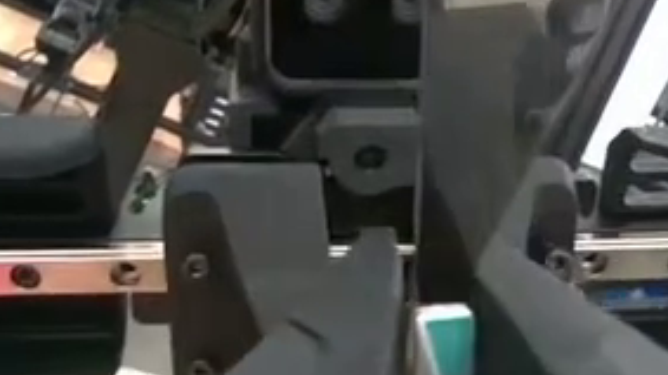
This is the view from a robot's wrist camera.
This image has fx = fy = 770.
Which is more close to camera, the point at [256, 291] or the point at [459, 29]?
the point at [459, 29]
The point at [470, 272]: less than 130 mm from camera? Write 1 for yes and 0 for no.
1
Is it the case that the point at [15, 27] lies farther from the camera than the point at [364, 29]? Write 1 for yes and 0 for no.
1
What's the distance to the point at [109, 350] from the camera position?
180 mm
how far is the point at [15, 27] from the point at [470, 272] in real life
2612 mm
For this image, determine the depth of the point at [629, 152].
180 mm
